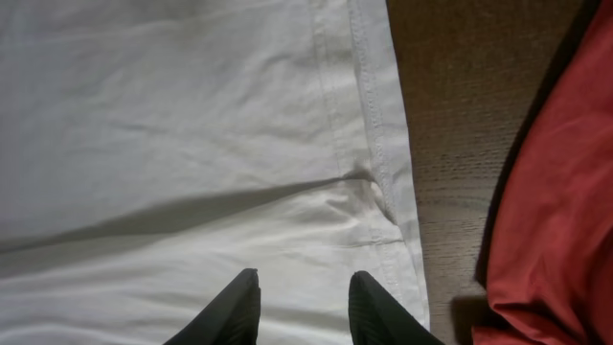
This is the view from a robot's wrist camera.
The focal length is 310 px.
> gripper pushed 50 millimeters where it points... still short of the red-orange garment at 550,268?
a) Yes
b) No
a) Yes
> How far do the fingertips need to slide left or right to match up with the red-orange garment?
a) 151 millimeters left
b) 151 millimeters right
b) 151 millimeters right
> From the wrist cam's point of view, where is the cloth at 196,110 relative to the gripper's aim, horizontally and vertically?
a) 71 millimeters left; 23 millimeters up
b) 71 millimeters right; 23 millimeters down
c) 71 millimeters left; 23 millimeters down
d) 71 millimeters right; 23 millimeters up
a) 71 millimeters left; 23 millimeters up
> how much further forward from the jaw tips to the cloth at 196,110
a) 129 millimeters
b) 60 millimeters
a) 129 millimeters
